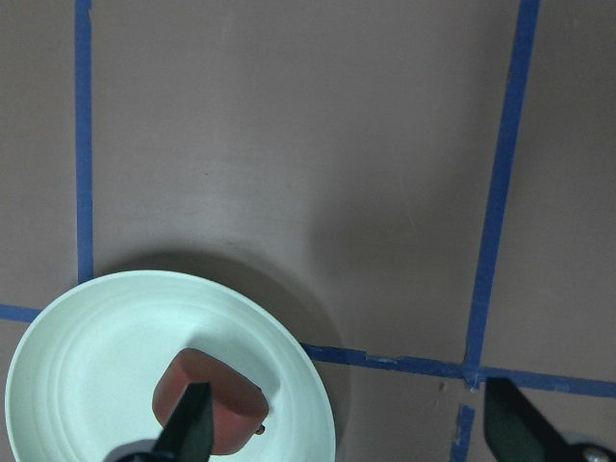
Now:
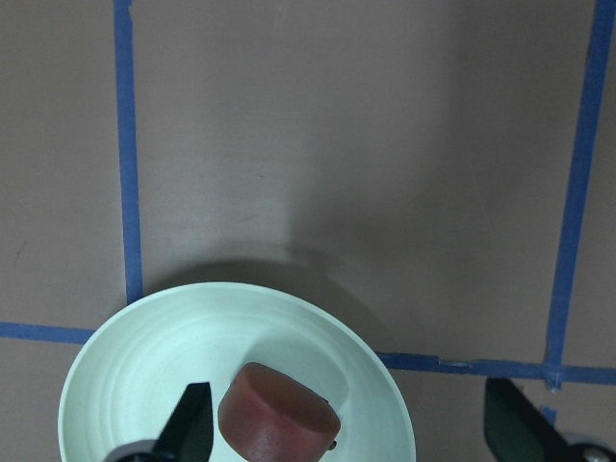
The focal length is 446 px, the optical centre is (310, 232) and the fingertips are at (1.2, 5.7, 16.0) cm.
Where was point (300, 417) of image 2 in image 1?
[230, 401]
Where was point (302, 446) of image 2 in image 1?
[230, 428]
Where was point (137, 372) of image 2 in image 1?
[84, 351]
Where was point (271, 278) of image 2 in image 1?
[211, 270]
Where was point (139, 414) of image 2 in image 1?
[84, 391]
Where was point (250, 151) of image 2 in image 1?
[197, 150]
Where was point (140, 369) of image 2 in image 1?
[86, 349]
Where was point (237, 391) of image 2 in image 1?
[172, 374]
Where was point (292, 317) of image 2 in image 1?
[229, 307]
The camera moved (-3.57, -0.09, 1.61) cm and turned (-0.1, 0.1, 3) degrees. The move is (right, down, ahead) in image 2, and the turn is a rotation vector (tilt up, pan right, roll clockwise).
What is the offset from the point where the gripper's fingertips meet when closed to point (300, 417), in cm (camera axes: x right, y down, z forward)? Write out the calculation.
In image 1: (230, 401)
Lens distortion: small
Without the rotation = (230, 401) rotated by (0.1, -0.1, -3) degrees = (238, 404)
Disparity in x = 238 − 300 = -62 px
Pixels from centre = 238 − 310 = -72 px
Depth = (focal length × move right − pixels from centre × move ahead) / disparity = (446 × (-3.57) − (-72) × 1.61) / (-62) = (-1592.22 − (-115.92)) / (-62) = -1476.3 / (-62) = 23.8 cm
Right of the camera = (x − centre x) × depth / focal length = (300 − 310) × 23.8 / 446 = -0.5 cm
Down from the camera = (y − centre y) × depth / focal length = (417 − 232) × 23.8 / 446 = 9.9 cm
Offset = (right, down, depth) − fingertips = (-0.5, 9.9, 23.8) − (1.2, 5.7, 16.0) = (-1.7, 4.2, 7.8) cm
Between the fingers? no
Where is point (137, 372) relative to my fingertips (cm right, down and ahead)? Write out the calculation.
In image 1: (84, 351)
Lens distortion: small
Without the rotation = (84, 351) rotated by (0.1, -0.1, -3) degrees = (90, 362)
Disparity in x = 90 − 137 = -47 px
Pixels from centre = 90 − 310 = -220 px
Depth = (focal length × move right − pixels from centre × move ahead) / disparity = (446 × (-3.57) − (-220) × 1.61) / (-47) = (-1592.22 − (-354.2)) / (-47) = -1238.02 / (-47) = 26.3 cm
Right of the camera = (x − centre x) × depth / focal length = (137 − 310) × 26.3 / 446 = -10.2 cm
Down from the camera = (y − centre y) × depth / focal length = (372 − 232) × 26.3 / 446 = 8.3 cm
Offset = (right, down, depth) − fingertips = (-10.2, 8.3, 26.3) − (1.2, 5.7, 16.0) = (-11.4, 2.6, 10.3) cm
Between the fingers? no
